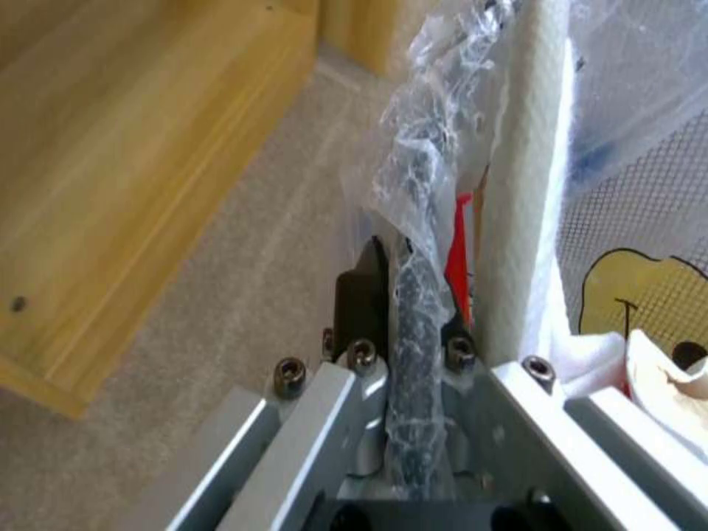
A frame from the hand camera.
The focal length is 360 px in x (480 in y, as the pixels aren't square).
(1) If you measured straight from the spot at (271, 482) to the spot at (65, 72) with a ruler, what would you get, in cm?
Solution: 63.9 cm
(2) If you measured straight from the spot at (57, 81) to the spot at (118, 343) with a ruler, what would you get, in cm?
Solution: 29.3 cm
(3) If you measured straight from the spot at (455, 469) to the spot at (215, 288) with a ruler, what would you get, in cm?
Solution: 49.4 cm
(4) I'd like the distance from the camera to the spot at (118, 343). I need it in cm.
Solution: 46.9 cm
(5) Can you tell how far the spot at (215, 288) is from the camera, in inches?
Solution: 21.2 in
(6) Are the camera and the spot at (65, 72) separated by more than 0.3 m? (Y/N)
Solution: Y
